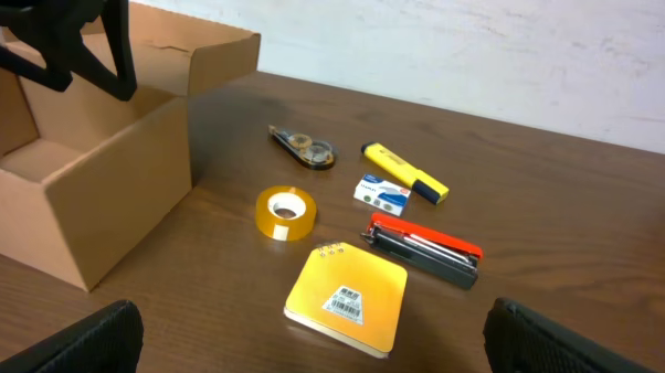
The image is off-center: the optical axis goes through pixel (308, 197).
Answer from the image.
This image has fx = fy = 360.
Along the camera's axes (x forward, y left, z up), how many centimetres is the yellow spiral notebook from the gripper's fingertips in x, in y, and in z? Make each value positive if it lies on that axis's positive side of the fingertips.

[17.1, -2.8, -4.1]

